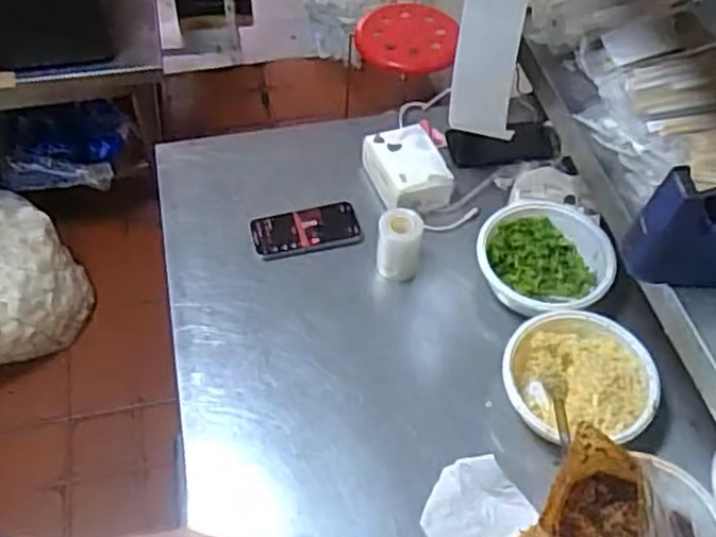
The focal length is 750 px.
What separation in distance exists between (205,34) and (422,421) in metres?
2.25

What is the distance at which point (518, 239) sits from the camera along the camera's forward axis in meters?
1.01

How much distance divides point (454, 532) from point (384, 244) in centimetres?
36.0

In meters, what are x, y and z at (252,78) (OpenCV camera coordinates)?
(-0.374, -0.676, 2.693)

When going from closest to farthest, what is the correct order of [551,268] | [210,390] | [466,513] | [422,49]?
[466,513]
[210,390]
[551,268]
[422,49]

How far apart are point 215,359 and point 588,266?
1.635 ft

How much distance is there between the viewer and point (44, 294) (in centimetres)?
176.4

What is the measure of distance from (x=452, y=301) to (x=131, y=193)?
1.34m

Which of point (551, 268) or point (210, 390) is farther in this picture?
point (551, 268)

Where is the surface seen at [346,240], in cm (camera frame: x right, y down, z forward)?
(-1.6, -3.8, 102.7)

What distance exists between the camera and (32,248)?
1.77m

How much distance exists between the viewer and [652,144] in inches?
31.66

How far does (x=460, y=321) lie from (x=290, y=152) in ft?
1.25

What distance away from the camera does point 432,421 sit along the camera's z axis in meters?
0.88

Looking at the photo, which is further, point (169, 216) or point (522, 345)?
point (169, 216)

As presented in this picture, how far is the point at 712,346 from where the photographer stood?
68.8cm

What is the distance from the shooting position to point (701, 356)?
2.214 feet

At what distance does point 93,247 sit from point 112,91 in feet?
1.57

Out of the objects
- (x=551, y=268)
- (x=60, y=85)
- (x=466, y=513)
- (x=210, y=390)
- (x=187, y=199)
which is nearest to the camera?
(x=466, y=513)

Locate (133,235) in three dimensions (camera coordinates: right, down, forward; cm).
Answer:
(-61.0, -8.9, 205.6)

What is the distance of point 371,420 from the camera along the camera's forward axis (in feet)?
2.88

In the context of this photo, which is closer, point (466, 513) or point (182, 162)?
point (466, 513)

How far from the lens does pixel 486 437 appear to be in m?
0.86
